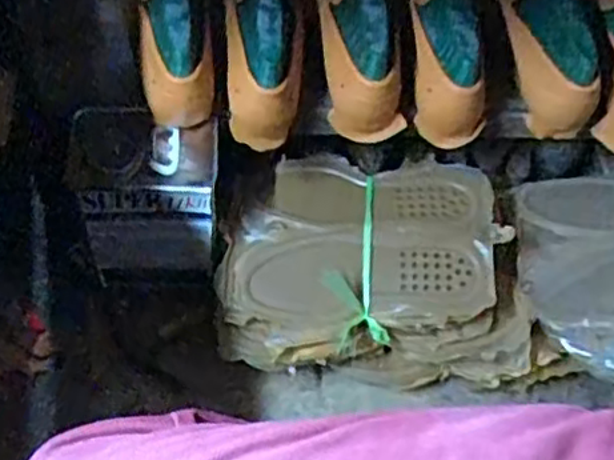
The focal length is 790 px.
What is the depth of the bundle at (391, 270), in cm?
92.9
